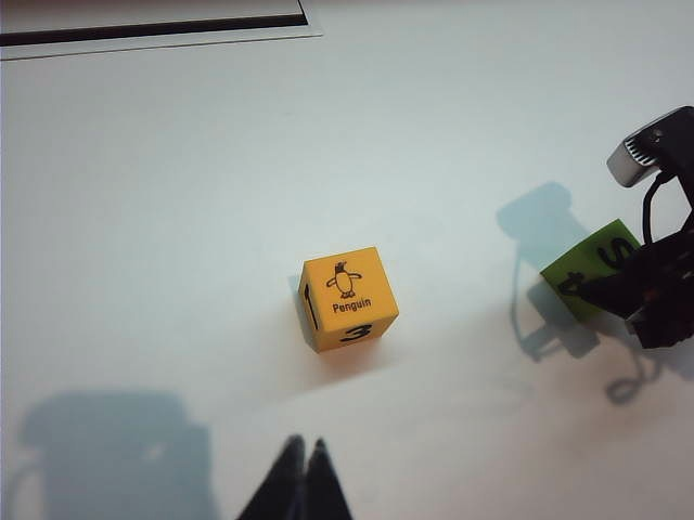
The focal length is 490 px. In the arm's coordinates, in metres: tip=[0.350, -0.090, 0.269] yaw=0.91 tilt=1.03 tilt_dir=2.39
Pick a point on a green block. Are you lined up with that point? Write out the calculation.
Green block: pixel (596, 257)
Where the gripper would land, going straight down: (279, 513)
Gap right in the image ≈ 0.218 m
Gap up in the image ≈ 0.174 m
Image right, in the arm's axes = (cos(yaw), sin(yaw)) = (cos(0.91), sin(0.91)) = (0.614, 0.790)
Image up, in the arm's axes = (-sin(yaw), cos(yaw)) = (-0.790, 0.614)
Move = gap right · image right + gap up · image up = 0.218 · (0.614, 0.790) + 0.174 · (-0.790, 0.614) = (-0.004, 0.279) m
New position = tip + move = (0.350, -0.090) + (-0.004, 0.279) = (0.346, 0.189) m
Distance to move = √((-0.004)² + 0.279²) = 0.279 m
Lined up (within 0.02 m)? 0.279 ≥ 0.02, so no
